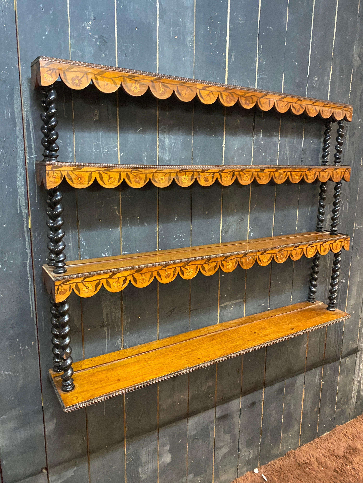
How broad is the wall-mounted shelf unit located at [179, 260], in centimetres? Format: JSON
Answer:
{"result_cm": 109}
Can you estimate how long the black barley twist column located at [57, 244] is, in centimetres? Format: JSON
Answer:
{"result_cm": 87}
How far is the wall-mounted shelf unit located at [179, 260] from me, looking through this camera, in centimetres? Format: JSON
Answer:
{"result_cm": 155}
